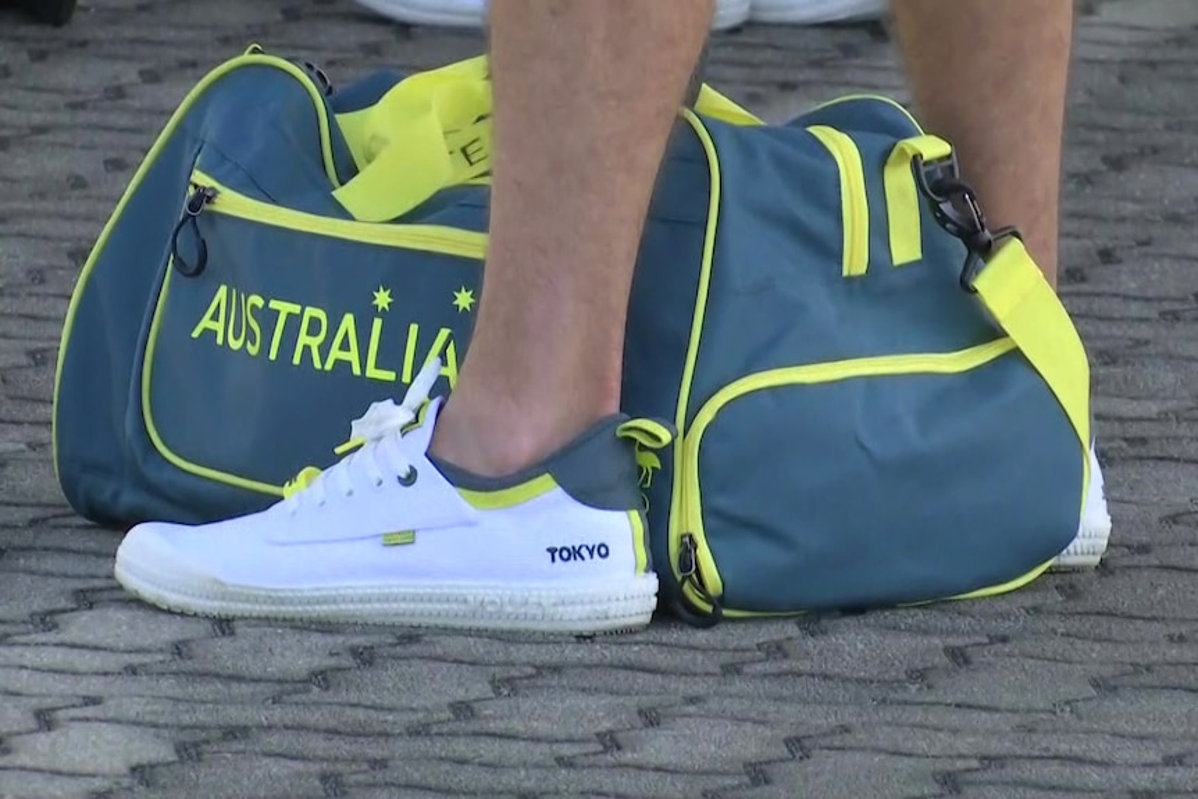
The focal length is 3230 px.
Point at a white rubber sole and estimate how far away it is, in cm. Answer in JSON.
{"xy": [407, 600], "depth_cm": 175.0}
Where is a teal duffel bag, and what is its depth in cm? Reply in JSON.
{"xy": [728, 334], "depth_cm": 174.2}
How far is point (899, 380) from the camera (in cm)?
176.7
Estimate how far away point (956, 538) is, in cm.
178.2
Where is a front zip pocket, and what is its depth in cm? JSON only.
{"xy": [870, 484], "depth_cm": 175.2}
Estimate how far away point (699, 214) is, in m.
1.752
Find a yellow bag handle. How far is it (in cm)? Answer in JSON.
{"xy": [438, 139], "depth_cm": 184.0}
